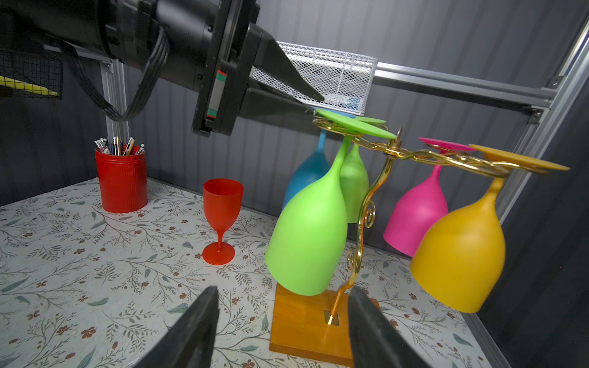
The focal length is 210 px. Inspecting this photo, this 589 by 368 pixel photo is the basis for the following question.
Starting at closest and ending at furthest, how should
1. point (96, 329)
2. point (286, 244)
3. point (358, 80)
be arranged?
point (286, 244) → point (96, 329) → point (358, 80)

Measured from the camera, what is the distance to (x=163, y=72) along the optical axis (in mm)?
138

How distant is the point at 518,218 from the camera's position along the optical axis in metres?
0.480

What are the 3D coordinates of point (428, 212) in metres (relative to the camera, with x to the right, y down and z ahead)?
(0.218, 0.047, 0.310)

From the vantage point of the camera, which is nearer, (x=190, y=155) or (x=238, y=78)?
(x=238, y=78)

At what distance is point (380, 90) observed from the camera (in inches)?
21.05

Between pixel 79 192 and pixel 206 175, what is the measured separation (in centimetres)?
35.6

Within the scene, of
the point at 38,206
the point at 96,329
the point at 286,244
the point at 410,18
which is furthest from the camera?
the point at 38,206

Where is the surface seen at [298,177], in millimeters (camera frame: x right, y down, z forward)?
(21, -2, 300)

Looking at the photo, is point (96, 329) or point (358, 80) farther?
point (358, 80)

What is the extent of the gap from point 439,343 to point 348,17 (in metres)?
0.686

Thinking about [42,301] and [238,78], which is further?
[42,301]

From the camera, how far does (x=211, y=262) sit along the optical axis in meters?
0.467

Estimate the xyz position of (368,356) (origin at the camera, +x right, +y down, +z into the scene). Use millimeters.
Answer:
(31, 60, 75)

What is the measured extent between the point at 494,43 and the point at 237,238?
2.413ft

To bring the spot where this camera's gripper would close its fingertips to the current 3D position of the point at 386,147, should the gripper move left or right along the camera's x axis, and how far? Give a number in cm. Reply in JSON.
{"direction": "right", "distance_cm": 13.1}

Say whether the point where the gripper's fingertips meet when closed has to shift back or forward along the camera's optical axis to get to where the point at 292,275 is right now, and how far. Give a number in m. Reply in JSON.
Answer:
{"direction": "forward", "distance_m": 0.125}

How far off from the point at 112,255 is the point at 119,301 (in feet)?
0.401

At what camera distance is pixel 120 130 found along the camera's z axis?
0.767 m

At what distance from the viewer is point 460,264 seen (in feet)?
0.753

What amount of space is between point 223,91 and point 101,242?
0.525 metres

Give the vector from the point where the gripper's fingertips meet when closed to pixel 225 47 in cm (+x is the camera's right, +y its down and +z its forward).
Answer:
(-3.6, -12.9, 3.6)

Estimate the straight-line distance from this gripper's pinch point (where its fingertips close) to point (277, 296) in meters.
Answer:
0.343

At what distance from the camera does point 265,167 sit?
68.5 cm

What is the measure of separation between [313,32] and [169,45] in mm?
515

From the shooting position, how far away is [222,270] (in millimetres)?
454

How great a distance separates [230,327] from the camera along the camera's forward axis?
1.150 ft
